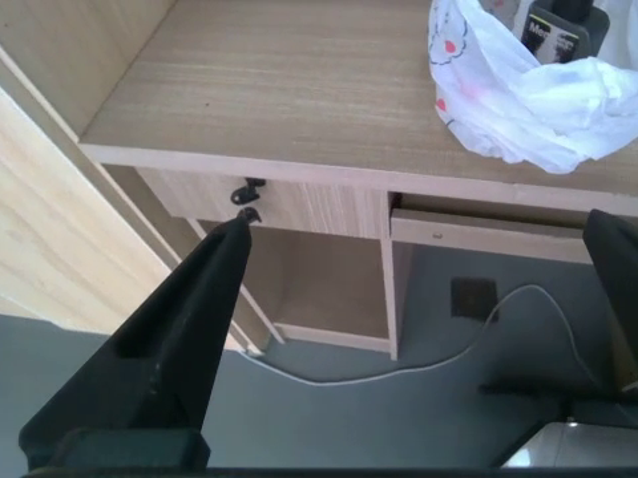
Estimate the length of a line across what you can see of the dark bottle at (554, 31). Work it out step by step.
True size ≈ 6.8 cm
Edge pixels: (523, 31), (606, 31)
Apparent size = 606 − 523 = 83 px
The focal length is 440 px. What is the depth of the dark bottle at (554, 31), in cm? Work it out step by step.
Distance = focal length × true size ÷ apparent size = 440 × 6.8 ÷ 83 = 36.0 cm
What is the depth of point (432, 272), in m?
1.155
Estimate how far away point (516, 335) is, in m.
1.055
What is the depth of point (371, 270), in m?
1.026
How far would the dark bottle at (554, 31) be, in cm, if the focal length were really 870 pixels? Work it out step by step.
Distance = focal length × true size ÷ apparent size = 870 × 6.8 ÷ 83 = 71.3 cm
